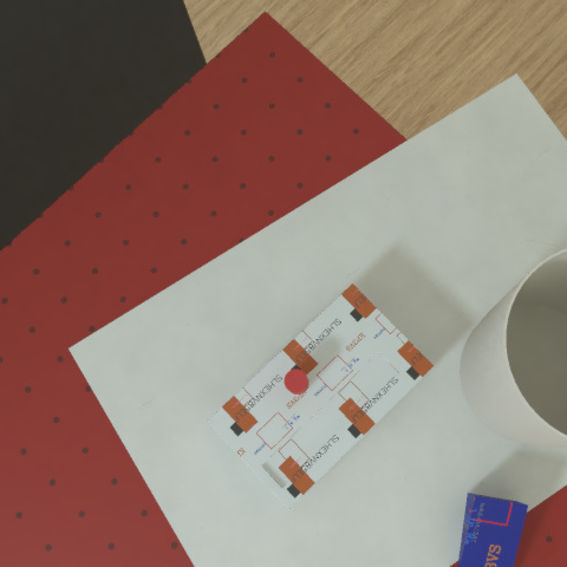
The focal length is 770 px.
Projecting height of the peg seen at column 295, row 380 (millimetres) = 29 millimeters
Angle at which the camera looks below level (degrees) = 77 degrees
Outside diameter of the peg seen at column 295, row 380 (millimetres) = 19 millimeters
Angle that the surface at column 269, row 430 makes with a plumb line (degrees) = 90 degrees
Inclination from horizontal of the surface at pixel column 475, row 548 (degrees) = 28 degrees
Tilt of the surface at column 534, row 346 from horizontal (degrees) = 0 degrees
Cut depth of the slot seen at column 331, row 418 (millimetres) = 4 millimeters
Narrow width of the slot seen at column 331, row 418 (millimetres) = 26 millimeters
